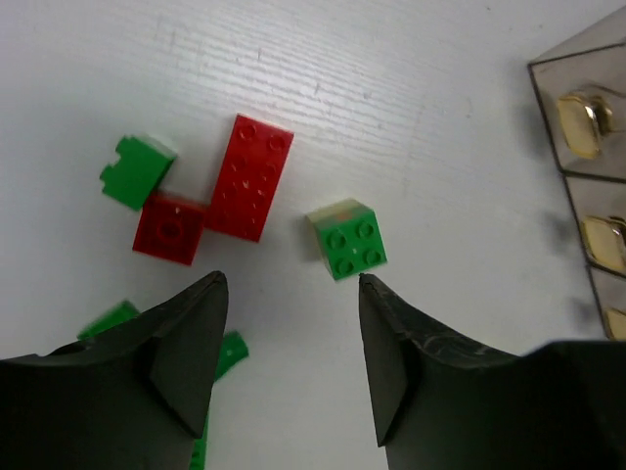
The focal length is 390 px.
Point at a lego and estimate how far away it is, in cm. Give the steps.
Position in the image: (257, 151)
Edges: (231, 234), (265, 125)
Apparent size = √((265 - 231)² + (234 - 125)²) = 114 px
Physical size ≈ 6.1 cm
Distance from the camera = focal length · physical size / apparent size = 390 · 6.1 / 114 = 20.9 cm
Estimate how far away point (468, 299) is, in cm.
27.8
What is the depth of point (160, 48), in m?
0.20
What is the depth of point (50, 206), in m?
0.21
